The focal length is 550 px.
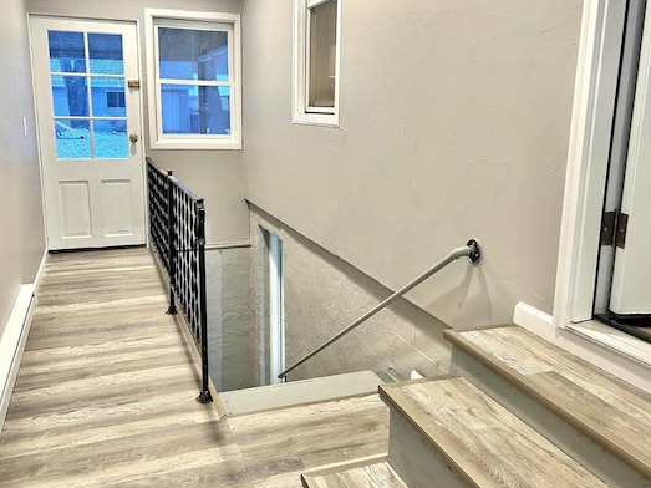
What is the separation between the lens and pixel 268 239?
520cm

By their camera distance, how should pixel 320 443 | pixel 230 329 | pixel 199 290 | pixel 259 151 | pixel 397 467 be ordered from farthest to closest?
pixel 230 329 → pixel 259 151 → pixel 199 290 → pixel 320 443 → pixel 397 467

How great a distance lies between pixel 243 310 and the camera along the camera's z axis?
18.7 feet

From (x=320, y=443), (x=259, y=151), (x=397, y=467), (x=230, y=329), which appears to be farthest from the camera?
(x=230, y=329)

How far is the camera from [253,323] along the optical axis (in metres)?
5.61

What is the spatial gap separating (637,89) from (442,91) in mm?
813

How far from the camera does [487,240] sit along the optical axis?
6.55ft

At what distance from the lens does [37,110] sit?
466 cm

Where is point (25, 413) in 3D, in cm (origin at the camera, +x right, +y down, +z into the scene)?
(-126, 71, 230)

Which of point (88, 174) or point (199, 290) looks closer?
point (199, 290)

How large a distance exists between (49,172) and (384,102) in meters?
3.49

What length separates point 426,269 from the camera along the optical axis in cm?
240

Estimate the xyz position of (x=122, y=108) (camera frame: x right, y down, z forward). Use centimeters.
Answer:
(-184, -123, 492)

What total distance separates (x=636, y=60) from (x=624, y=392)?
89 cm

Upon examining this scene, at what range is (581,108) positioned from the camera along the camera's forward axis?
1517 millimetres

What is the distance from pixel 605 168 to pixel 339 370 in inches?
91.3

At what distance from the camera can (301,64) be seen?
3845mm

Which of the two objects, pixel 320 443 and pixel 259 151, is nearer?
pixel 320 443

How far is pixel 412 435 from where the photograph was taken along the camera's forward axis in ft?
4.91

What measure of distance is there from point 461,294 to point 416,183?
1.81 feet

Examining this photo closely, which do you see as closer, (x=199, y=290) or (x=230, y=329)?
(x=199, y=290)

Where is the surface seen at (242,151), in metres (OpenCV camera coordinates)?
(-0.83, -0.92, 5.40)

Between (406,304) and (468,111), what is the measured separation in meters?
1.01
